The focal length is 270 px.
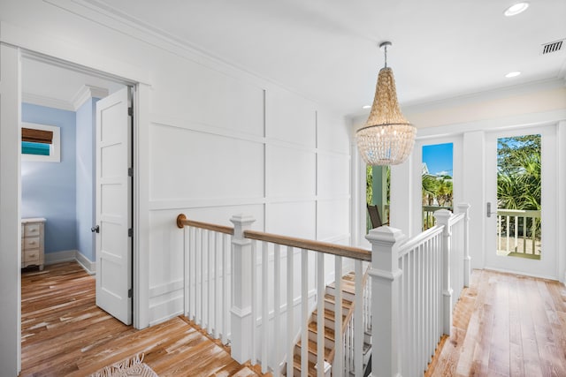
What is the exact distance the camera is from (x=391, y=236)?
116cm

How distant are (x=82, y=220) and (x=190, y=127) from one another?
9.14 feet

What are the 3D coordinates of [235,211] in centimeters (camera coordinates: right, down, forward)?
(-52, 25, 298)

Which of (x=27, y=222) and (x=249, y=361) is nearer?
(x=249, y=361)

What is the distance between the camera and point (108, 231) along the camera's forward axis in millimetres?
2512

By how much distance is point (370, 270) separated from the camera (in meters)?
1.23

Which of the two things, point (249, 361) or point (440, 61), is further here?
point (440, 61)

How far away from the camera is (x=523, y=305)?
2680 millimetres

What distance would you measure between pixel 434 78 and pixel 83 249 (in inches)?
210

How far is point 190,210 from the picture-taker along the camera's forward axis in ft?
8.42

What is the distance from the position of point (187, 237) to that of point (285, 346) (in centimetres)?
202

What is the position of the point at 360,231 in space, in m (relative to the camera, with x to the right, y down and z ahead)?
(1.42, 0.79, 4.97)

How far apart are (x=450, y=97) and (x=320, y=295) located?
12.8ft

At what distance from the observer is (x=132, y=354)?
6.21ft

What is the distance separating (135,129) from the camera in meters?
2.24

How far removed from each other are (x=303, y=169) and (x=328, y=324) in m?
2.16

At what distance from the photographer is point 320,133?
4.29 m

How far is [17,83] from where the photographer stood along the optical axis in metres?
1.68

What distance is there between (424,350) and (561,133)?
3.41m

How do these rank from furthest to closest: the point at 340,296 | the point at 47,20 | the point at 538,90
the point at 538,90, the point at 47,20, the point at 340,296

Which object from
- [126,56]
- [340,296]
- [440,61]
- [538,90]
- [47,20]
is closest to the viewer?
[340,296]

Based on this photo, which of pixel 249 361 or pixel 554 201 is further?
pixel 554 201

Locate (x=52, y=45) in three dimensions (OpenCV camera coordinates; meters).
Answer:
(-1.52, -0.95, 1.79)
